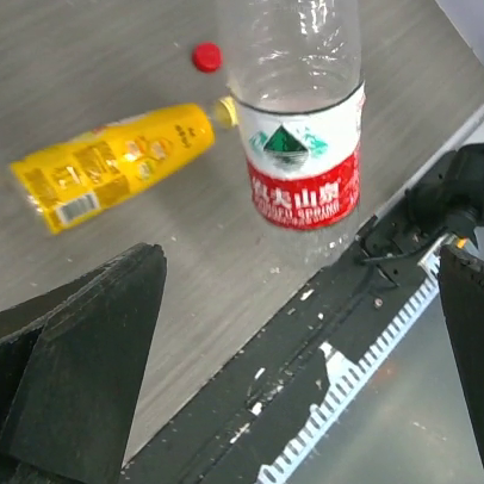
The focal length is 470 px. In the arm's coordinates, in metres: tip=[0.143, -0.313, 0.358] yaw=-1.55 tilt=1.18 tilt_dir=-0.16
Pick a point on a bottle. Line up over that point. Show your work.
Bottle: at (289, 12)
Where the gripper would land: (162, 303)
Error right in the image ~ 0.000 m
Error up in the image ~ 0.099 m
Image right, in the arm's axes = (cos(yaw), sin(yaw)) = (cos(-1.55), sin(-1.55)) = (0.021, -1.000)
Image up, in the arm's axes = (-sin(yaw), cos(yaw)) = (1.000, 0.021)
Move = error right * image right + error up * image up = 0.000 * (0.021, -1.000) + 0.099 * (1.000, 0.021) = (0.099, 0.002) m
Target = tip + move = (0.143, -0.313) + (0.099, 0.002) = (0.242, -0.311) m
Length of the move = sqrt(0.099**2 + 0.002**2) = 0.099 m
Lined up to begin with (within 0.02 m)? 0.099 >= 0.02, so no
